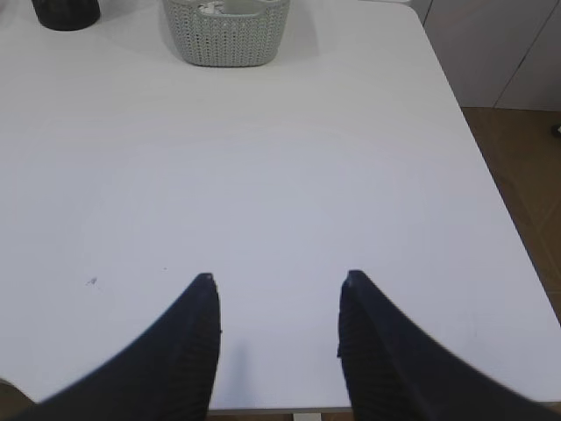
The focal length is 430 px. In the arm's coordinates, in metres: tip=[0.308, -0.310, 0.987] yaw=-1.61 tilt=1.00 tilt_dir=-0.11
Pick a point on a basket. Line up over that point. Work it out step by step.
Basket: pixel (240, 37)
Where the gripper would land: (241, 399)
Error right in the image: about -0.012 m
Error up in the image: about 0.383 m
Image right, in the arm's axes = (cos(yaw), sin(yaw)) = (cos(-1.61), sin(-1.61)) = (-0.039, -0.999)
Image up, in the arm's axes = (-sin(yaw), cos(yaw)) = (0.999, -0.039)
Move = error right * image right + error up * image up = -0.012 * (-0.039, -0.999) + 0.383 * (0.999, -0.039) = (0.383, -0.003) m
New position = tip + move = (0.308, -0.310) + (0.383, -0.003) = (0.691, -0.313) m
Length of the move = sqrt(0.383^2 + (-0.003)^2) = 0.383 m
Lined up before the move (within 0.02 m)? 0.383 >= 0.02, so no
